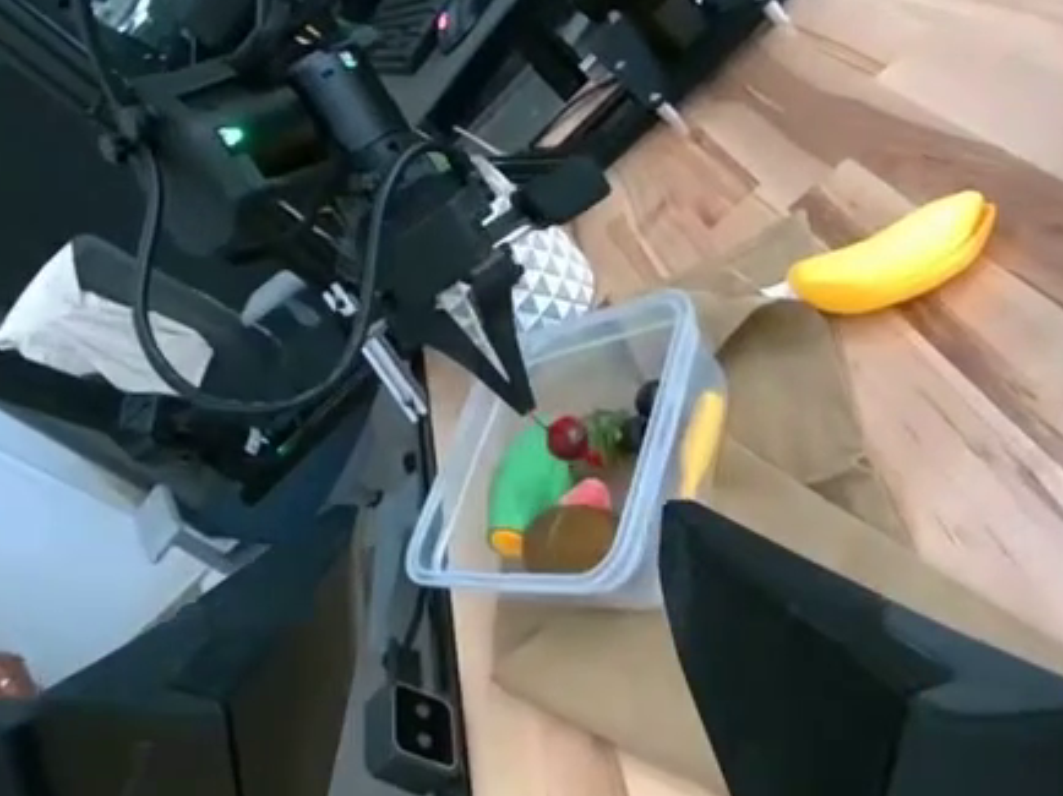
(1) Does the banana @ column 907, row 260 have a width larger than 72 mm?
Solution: No.
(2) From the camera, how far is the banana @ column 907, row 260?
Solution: Somewhere near 372 mm.
